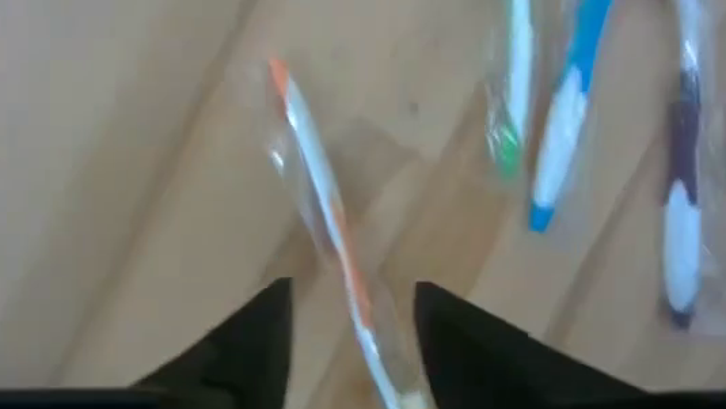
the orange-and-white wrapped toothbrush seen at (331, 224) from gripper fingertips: 0.08 metres
